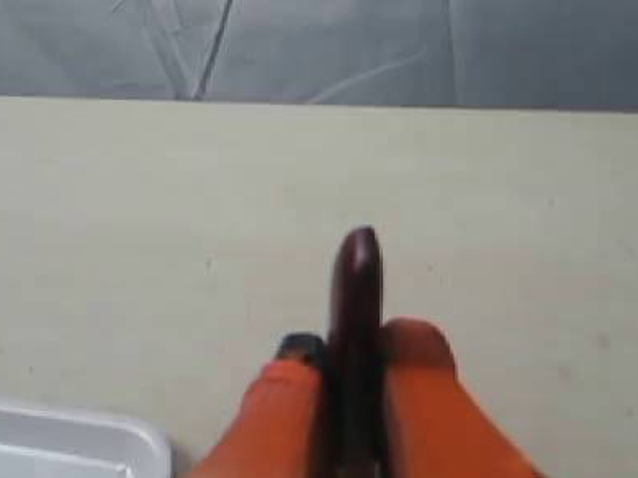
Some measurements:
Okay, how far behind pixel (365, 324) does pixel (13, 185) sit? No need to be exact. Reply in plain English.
Around 42 cm deeper.

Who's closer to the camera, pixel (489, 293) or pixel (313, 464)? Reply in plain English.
Pixel (313, 464) is nearer the lens.

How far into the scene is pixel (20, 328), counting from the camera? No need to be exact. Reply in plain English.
I'd say 41 cm.

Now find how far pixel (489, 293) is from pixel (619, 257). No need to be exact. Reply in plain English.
About 7 cm apart.

